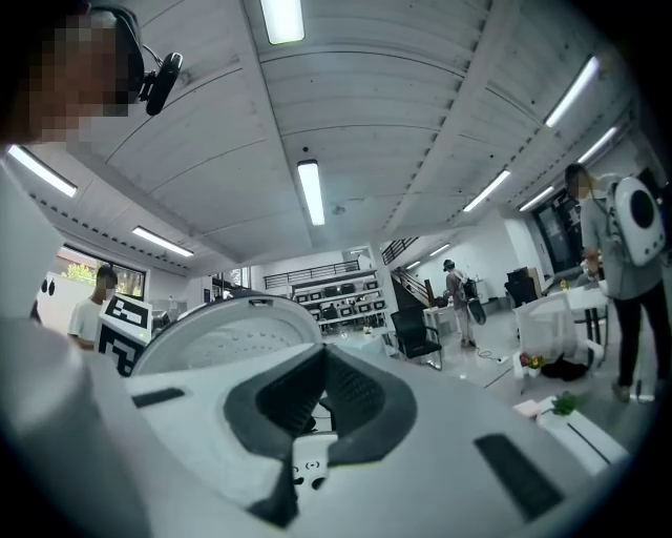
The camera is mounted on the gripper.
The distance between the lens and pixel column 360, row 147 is one hundred fifty-four centimetres.
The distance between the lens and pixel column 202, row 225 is two hundred twenty centimetres.
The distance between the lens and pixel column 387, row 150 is one hundred sixty-one centimetres.
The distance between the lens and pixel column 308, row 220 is two hundred seventy-four centimetres.
